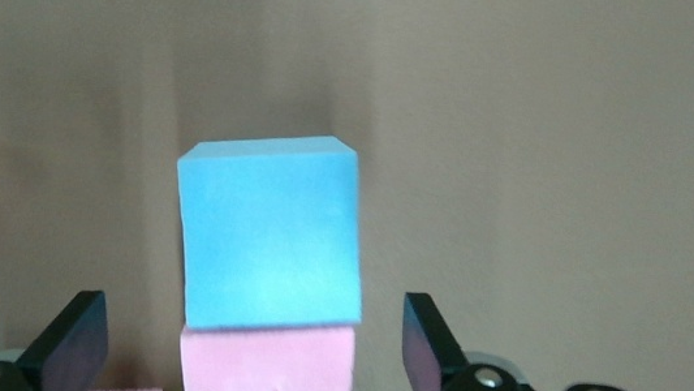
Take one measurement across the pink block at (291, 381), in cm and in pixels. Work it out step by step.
Real span ~ 5.6 cm
Edge pixels: (184, 381), (350, 381)
Span in the image = 350 - 184 = 166 px
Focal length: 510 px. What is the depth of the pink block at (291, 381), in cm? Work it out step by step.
Distance = focal length * real span / span in the image = 510 * 5.6 / 166 = 17.2 cm
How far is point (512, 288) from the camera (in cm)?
23.6
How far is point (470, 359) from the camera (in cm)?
23.4
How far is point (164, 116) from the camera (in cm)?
22.3
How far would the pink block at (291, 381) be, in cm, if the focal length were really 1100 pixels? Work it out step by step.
Distance = focal length * real span / span in the image = 1100 * 5.6 / 166 = 37.1 cm
